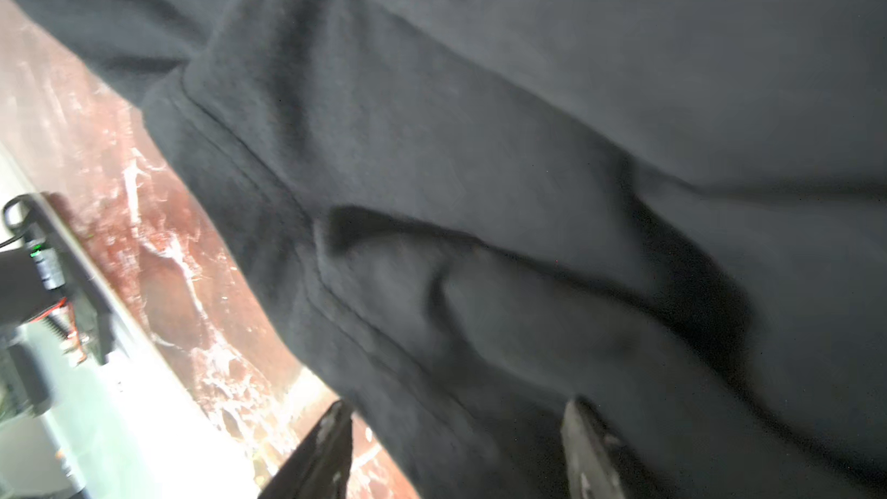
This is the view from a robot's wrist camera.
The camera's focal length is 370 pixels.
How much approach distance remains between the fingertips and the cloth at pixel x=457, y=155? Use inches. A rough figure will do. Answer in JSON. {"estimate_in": 1}
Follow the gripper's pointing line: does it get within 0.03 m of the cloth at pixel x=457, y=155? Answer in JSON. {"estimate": false}
